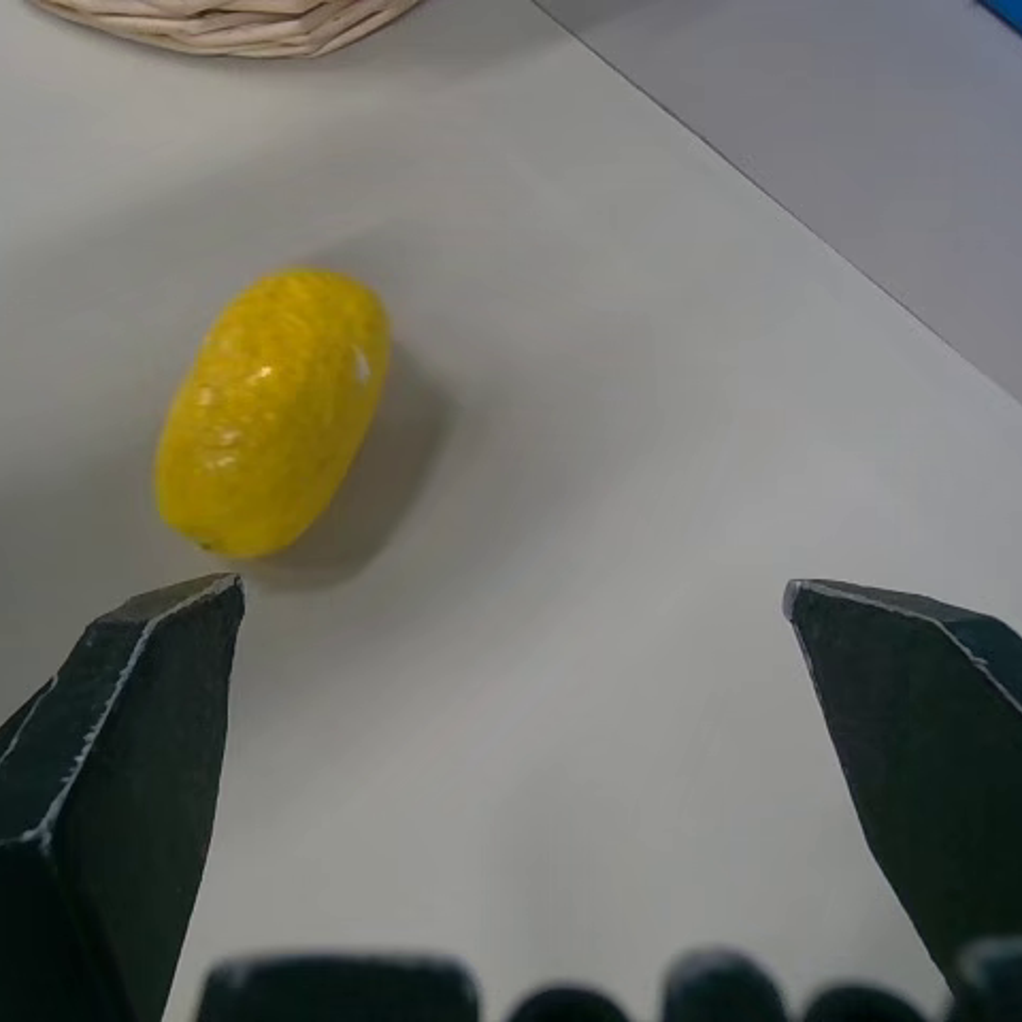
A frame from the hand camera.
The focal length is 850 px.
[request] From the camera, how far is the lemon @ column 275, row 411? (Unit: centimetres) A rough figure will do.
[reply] 19 centimetres
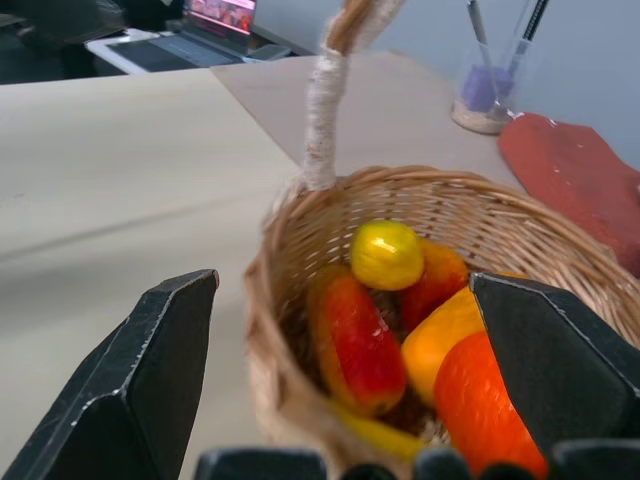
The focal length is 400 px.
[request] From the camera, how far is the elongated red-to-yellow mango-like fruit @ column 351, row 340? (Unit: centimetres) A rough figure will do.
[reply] 22 centimetres
